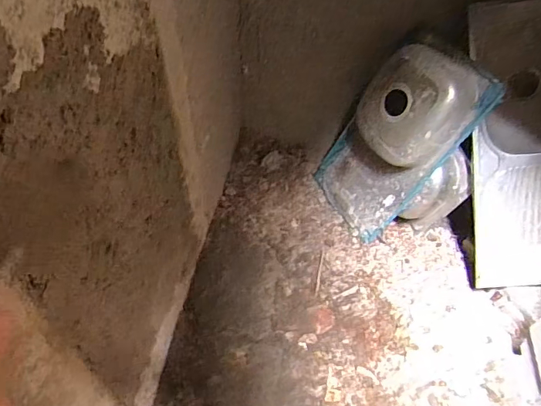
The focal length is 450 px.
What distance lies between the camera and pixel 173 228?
3.954ft

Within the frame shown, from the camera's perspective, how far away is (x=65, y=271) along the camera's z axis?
693 millimetres

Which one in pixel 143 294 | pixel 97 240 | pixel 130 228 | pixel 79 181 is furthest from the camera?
pixel 143 294

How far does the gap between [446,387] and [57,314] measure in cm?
115.0

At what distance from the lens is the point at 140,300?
1.03m

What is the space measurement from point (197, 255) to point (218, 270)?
90 millimetres

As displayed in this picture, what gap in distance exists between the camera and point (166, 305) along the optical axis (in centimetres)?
124.3

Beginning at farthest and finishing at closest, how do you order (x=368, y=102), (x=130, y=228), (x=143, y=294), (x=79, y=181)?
(x=368, y=102) > (x=143, y=294) > (x=130, y=228) > (x=79, y=181)

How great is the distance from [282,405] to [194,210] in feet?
2.07

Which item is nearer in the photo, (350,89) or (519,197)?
(519,197)

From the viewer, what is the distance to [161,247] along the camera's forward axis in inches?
44.27

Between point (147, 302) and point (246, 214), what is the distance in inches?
29.21

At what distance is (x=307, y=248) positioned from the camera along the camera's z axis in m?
1.68

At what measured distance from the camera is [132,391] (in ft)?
3.47

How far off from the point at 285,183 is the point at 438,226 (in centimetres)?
62.6

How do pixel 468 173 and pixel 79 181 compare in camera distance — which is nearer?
pixel 79 181

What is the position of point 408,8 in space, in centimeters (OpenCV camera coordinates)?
(43.8, -61.8, 142.2)

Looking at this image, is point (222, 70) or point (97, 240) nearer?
point (97, 240)

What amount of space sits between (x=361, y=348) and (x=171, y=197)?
0.78m

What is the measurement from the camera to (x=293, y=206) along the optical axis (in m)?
1.81

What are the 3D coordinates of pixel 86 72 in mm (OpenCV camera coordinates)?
(-283, -200, 689)

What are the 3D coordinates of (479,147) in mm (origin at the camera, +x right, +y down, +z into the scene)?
(720, -193, 1545)

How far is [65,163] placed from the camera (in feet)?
2.13
